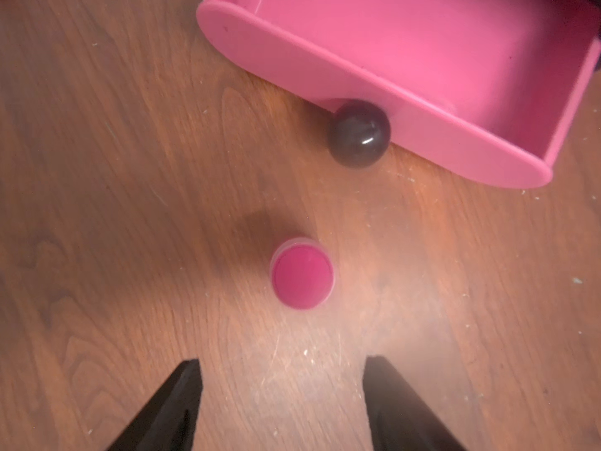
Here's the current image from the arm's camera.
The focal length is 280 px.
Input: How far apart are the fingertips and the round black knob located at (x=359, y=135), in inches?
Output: 3.8 in
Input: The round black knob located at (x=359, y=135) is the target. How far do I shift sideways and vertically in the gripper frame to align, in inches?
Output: right: 1.4 in and up: 2.2 in
